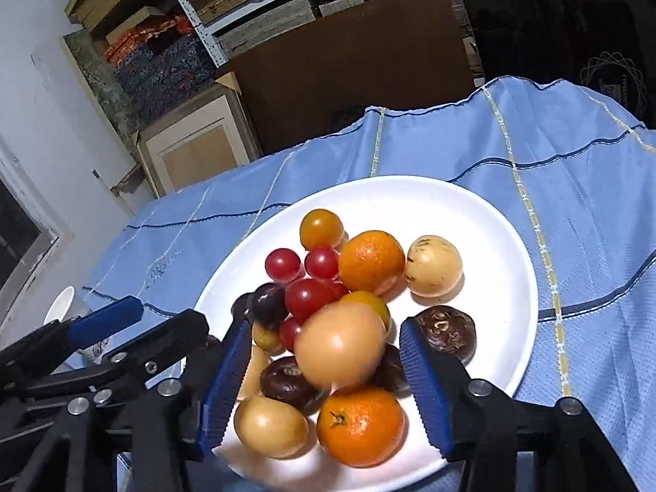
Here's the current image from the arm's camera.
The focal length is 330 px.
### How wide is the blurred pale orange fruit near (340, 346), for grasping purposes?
4.4 cm

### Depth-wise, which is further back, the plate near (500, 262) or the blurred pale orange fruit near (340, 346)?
the plate

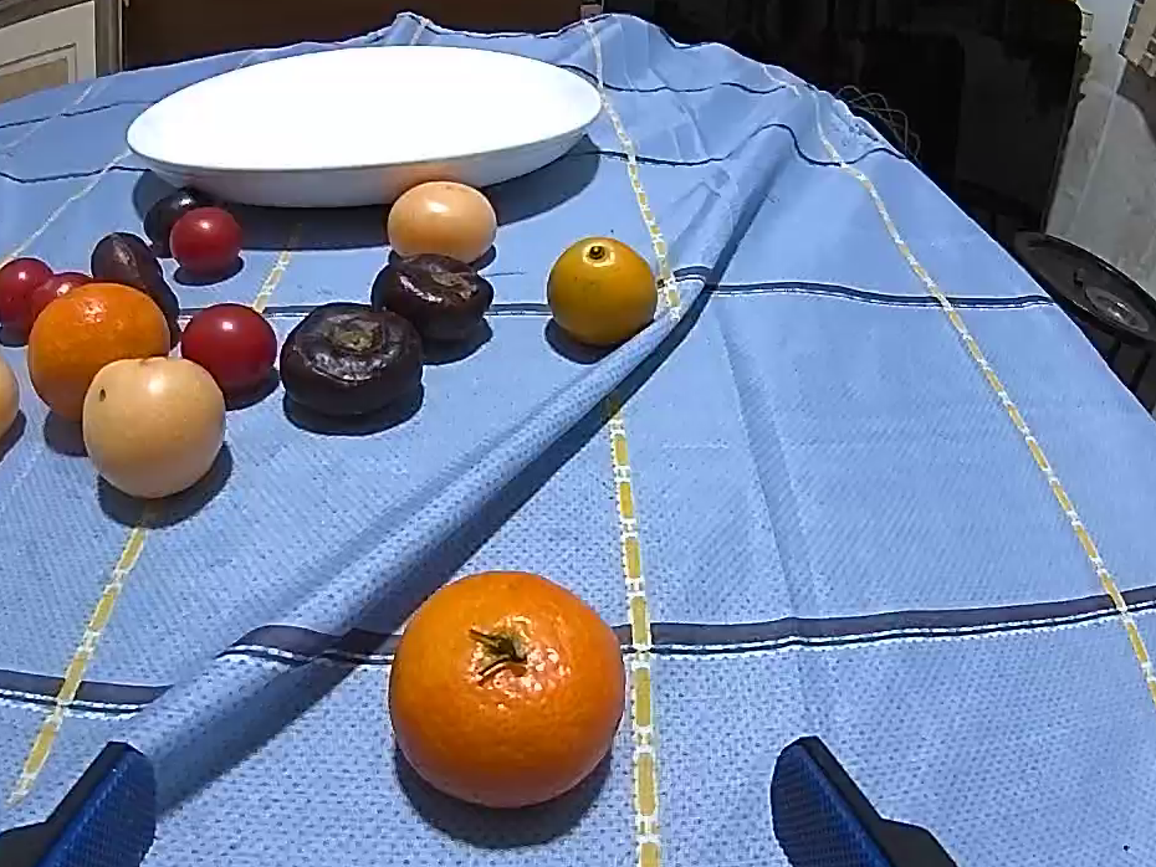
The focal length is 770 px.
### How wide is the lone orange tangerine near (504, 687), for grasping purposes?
4.2 cm

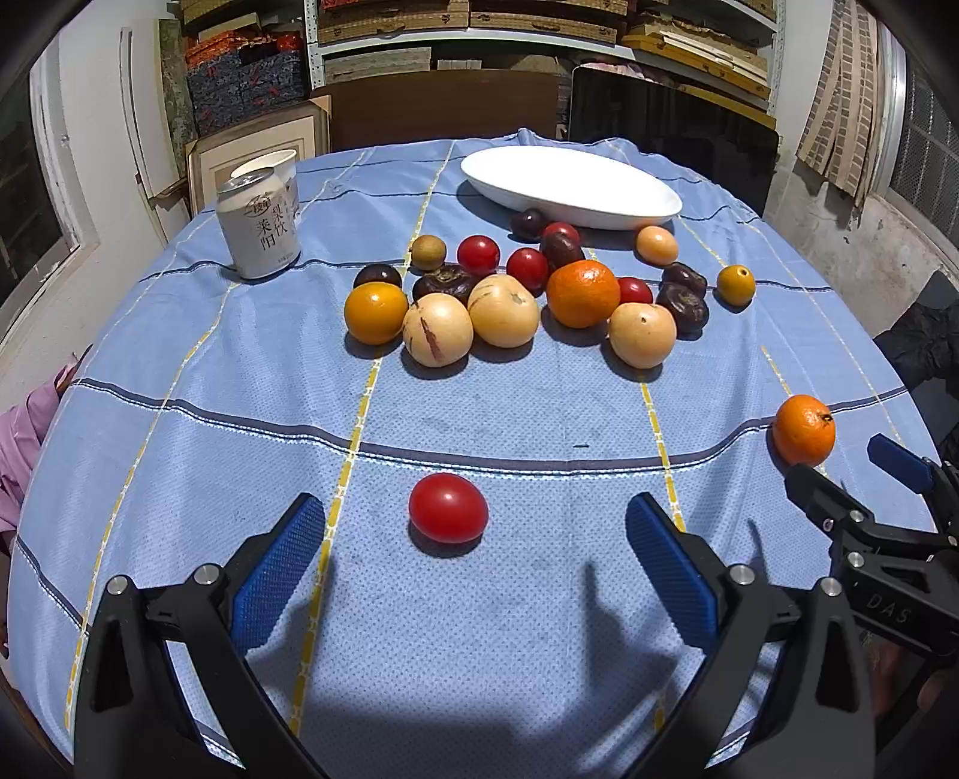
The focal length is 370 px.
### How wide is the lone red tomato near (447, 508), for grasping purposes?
3.1 cm

